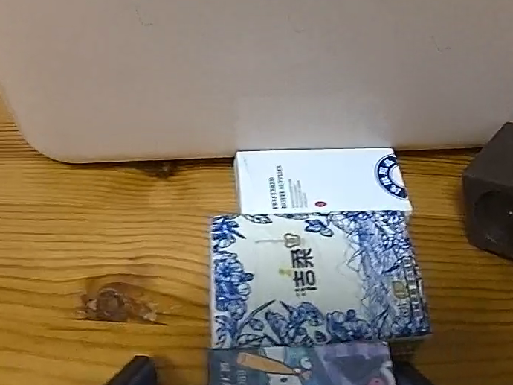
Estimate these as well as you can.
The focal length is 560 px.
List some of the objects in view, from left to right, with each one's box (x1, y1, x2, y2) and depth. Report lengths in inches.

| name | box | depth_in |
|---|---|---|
| blue floral tissue pack | [210, 211, 430, 349] | 6.4 |
| white small box | [235, 148, 412, 214] | 7.6 |

